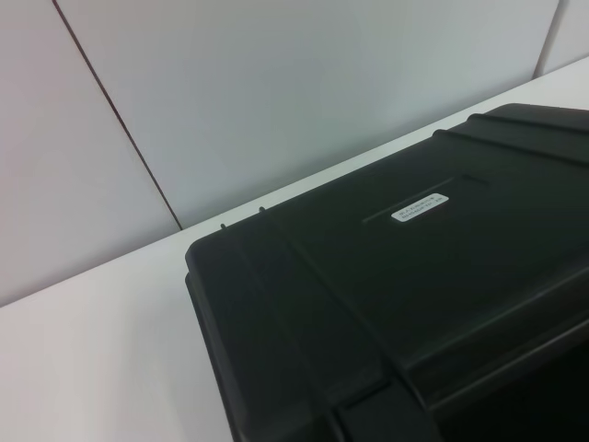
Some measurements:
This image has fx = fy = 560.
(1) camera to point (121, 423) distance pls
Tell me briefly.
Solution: About 40.9 centimeters.
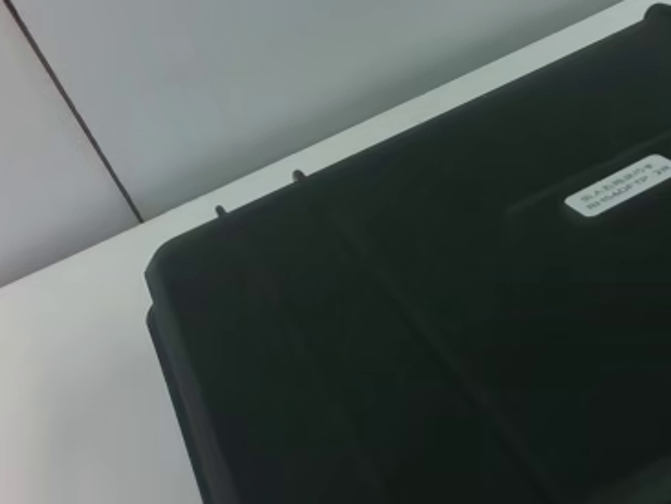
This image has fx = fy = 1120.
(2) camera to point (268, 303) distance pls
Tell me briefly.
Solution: About 37.5 centimeters.
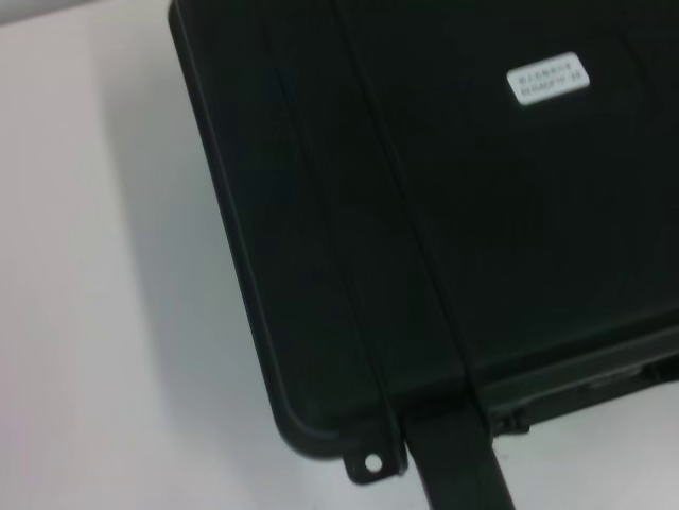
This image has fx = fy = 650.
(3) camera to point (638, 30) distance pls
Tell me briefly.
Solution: About 25.4 centimeters.
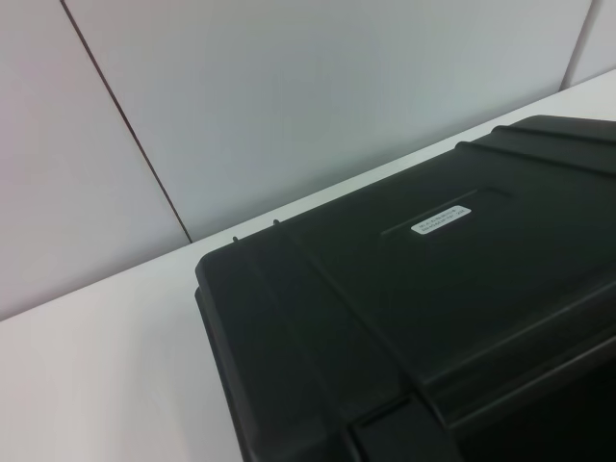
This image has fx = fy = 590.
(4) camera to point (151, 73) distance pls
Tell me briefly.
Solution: About 42.8 centimeters.
